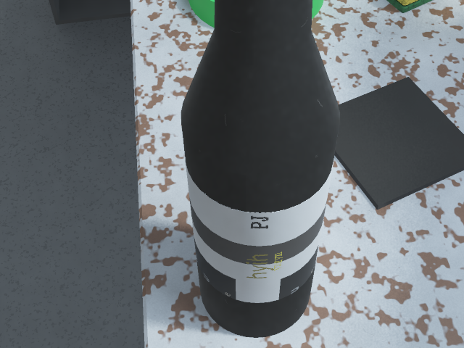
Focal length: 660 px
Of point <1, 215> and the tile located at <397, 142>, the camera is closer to the tile located at <397, 142>.
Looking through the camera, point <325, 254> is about 0.37m away.
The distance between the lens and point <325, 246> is 0.37m.
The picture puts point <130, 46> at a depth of 1.80m.
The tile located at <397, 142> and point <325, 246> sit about 0.09m from each other.
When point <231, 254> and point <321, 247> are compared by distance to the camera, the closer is point <231, 254>.
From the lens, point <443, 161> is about 0.40m away.
